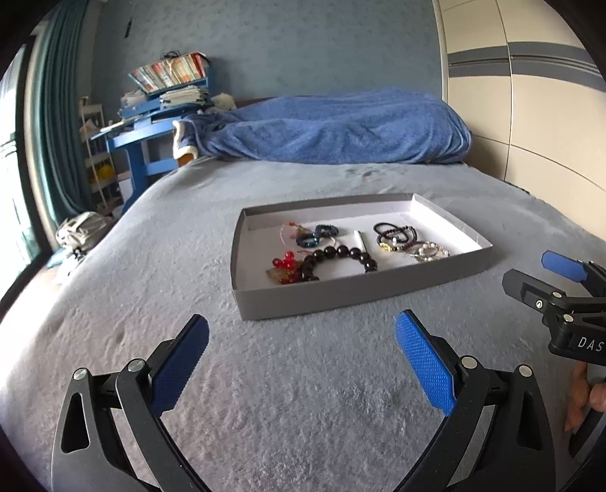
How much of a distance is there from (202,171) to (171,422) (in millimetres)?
754

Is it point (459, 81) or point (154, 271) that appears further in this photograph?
point (459, 81)

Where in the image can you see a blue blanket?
(341, 128)

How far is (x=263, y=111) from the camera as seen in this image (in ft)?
3.529

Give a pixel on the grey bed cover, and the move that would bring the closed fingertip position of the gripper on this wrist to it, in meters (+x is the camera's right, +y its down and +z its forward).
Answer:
(303,397), offset (0.000, 0.062, 0.001)

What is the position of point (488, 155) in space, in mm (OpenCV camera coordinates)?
(1323, -675, 1168)

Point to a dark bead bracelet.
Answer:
(341, 255)

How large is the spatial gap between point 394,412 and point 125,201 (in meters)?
2.115

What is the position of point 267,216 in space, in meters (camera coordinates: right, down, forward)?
(-0.052, -0.050, 0.342)

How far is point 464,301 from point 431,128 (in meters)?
0.938

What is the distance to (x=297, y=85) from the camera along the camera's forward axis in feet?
4.651

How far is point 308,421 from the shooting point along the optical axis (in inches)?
4.58

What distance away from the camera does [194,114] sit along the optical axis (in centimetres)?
90.4

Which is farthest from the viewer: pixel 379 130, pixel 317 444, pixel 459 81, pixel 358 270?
pixel 459 81

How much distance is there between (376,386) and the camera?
0.134 m

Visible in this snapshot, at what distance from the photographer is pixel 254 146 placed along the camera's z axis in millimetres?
899

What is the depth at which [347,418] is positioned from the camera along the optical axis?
11.6 centimetres

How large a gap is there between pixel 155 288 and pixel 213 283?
0.073 meters

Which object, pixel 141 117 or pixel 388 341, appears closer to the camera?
pixel 388 341

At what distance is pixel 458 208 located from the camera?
42.1 centimetres
